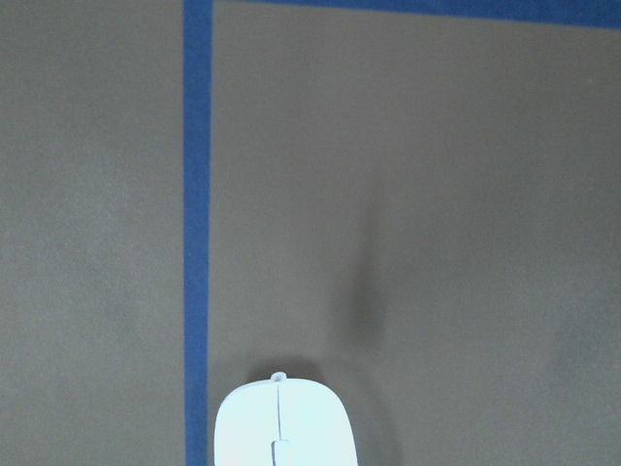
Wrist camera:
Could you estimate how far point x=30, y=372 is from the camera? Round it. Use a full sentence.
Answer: Relative to the camera, point x=30, y=372 sits at a depth of 20 centimetres.
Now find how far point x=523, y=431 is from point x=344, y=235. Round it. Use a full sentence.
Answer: The vector from point x=344, y=235 to point x=523, y=431 has a length of 11 centimetres.
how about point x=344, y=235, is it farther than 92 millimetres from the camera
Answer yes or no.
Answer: yes
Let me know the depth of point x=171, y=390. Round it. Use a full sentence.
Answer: Point x=171, y=390 lies at roughly 20 centimetres from the camera.
